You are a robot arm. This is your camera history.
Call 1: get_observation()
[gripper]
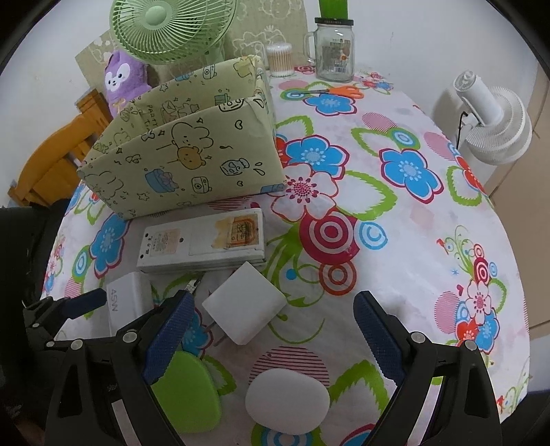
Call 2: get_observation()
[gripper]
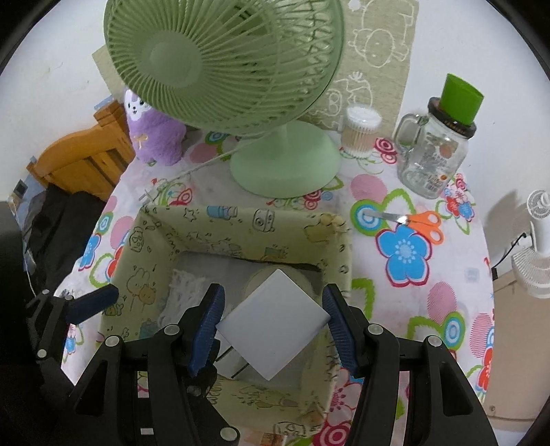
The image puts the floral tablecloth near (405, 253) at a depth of 9 inches.
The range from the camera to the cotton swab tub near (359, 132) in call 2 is 11 inches.
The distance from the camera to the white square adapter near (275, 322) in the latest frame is 4 inches.
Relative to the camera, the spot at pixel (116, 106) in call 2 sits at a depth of 12 inches.
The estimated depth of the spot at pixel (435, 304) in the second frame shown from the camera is 8 inches.
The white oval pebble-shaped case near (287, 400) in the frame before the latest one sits 4 inches from the camera.
